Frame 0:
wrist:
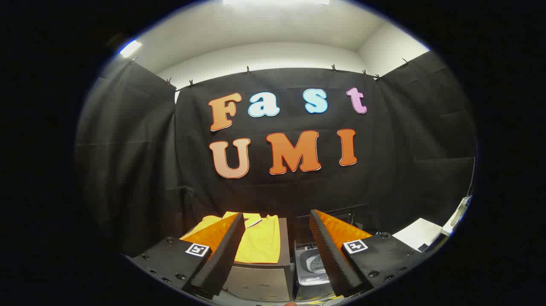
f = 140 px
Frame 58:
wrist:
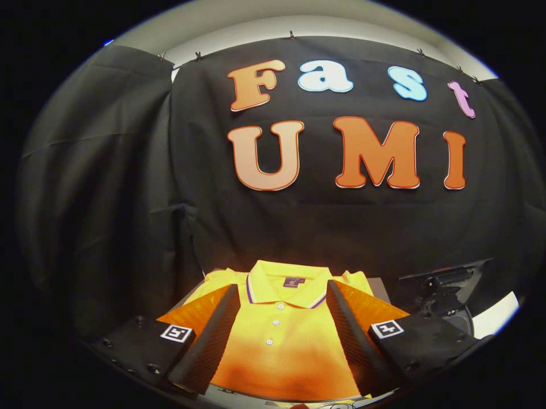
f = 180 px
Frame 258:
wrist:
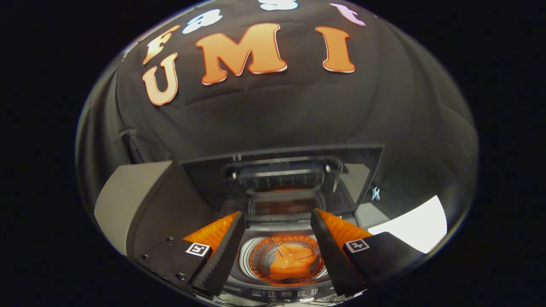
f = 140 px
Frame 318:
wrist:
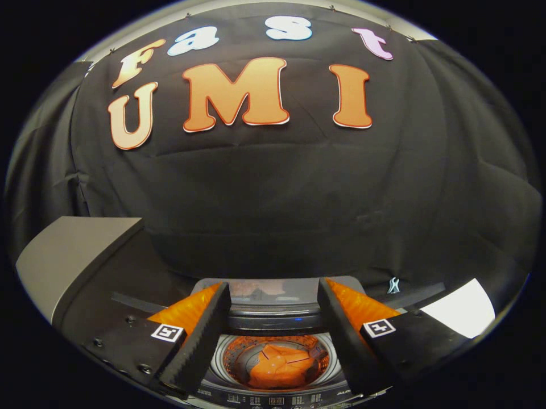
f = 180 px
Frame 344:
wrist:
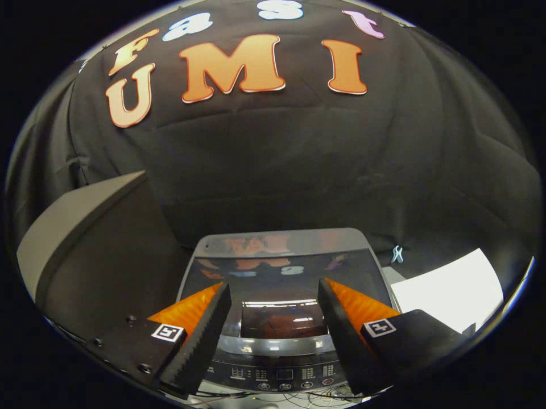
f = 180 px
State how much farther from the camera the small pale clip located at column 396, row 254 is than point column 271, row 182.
0.310 m.
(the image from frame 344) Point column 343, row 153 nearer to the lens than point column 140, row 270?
No.
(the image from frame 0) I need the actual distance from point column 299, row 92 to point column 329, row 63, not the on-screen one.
0.663 m.
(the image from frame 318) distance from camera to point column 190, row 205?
0.680 m.
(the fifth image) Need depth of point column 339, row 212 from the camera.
0.813 m.
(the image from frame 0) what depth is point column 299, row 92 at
0.970 m.
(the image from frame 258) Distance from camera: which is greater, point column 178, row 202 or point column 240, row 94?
Point column 240, row 94.
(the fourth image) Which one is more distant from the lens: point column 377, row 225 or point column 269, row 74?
Point column 377, row 225.
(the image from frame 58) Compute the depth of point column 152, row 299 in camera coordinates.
0.569 m.
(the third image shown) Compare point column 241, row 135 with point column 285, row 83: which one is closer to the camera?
Point column 285, row 83.
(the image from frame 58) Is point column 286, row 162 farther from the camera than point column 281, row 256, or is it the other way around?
Point column 281, row 256.
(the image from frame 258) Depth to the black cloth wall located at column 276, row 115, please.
0.573 m.
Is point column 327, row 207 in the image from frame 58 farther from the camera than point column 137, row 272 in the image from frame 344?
Yes.
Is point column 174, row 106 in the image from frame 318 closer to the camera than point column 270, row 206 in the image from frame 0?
Yes.
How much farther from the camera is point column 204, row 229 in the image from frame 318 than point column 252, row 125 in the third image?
0.126 m.
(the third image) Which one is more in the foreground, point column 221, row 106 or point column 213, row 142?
Point column 221, row 106.
